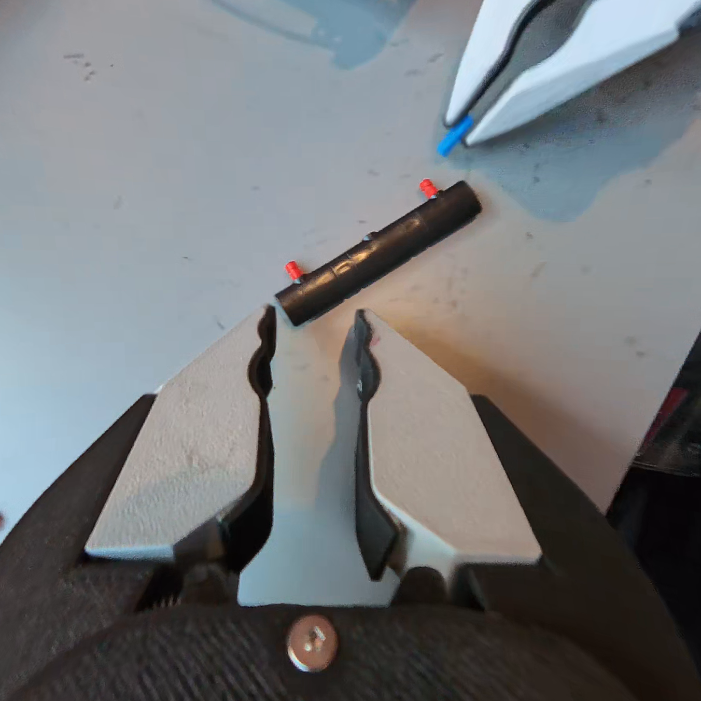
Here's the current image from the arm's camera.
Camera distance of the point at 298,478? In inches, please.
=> About 6.0 inches from the camera.
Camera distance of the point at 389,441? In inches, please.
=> About 3.3 inches from the camera.
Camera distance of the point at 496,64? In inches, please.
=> About 5.8 inches from the camera.
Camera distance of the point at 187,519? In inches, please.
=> About 2.6 inches from the camera.
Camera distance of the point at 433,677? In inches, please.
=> About 1.9 inches from the camera.
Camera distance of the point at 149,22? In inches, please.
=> About 7.2 inches from the camera.
